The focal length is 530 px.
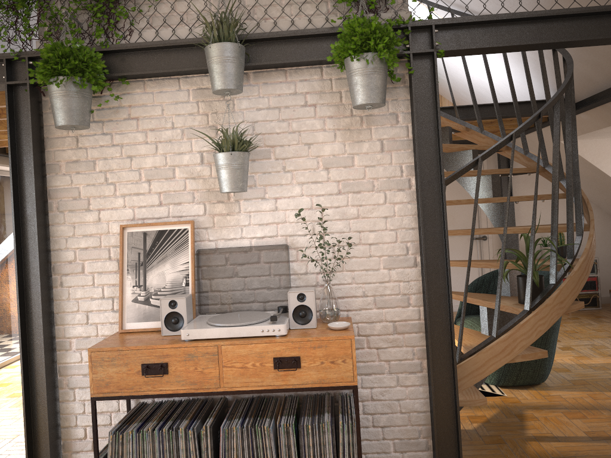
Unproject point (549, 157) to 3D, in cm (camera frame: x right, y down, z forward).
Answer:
(321, -64, 695)

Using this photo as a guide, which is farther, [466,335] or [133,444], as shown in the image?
[466,335]

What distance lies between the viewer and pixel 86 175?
298 cm

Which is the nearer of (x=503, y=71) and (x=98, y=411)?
(x=98, y=411)

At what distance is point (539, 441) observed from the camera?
3.35 m

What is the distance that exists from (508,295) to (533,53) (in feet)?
8.02

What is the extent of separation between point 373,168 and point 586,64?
2.68 meters

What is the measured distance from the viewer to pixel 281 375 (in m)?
2.46

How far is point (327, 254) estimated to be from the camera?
291 cm

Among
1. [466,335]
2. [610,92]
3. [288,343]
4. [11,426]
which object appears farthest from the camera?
[610,92]

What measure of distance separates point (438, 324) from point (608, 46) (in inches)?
107

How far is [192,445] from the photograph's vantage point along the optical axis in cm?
250

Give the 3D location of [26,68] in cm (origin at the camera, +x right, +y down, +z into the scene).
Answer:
(-153, -76, 290)

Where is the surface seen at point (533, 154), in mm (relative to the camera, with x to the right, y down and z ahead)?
(1949, -448, 4515)

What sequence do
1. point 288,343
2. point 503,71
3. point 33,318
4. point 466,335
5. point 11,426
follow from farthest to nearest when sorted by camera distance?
point 503,71, point 11,426, point 466,335, point 33,318, point 288,343

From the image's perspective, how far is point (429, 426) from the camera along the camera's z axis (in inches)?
113

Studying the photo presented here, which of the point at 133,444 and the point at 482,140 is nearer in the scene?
the point at 133,444

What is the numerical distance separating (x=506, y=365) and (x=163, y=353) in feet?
9.70

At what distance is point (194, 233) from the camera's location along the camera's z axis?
289cm

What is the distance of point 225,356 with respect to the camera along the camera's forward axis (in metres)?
2.47

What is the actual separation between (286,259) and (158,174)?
2.82 ft

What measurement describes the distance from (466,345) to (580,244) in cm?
99

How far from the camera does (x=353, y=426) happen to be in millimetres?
2453
